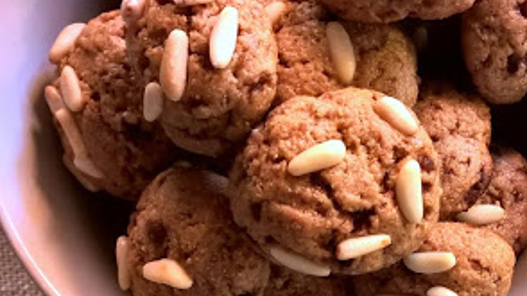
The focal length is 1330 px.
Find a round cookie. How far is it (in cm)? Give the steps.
Location: (337, 187)
Edges: (232, 173), (440, 194)
Size in the image = sqrt((440 - 232)**2 + (194 - 173)**2) = 209 px
True size ~ 4.5 cm
Depth = focal length * true size / size in the image = 1330 * 4.5 / 209 = 28.6 cm
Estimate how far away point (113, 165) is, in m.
0.31
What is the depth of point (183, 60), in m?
0.28
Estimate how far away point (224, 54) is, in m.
0.28
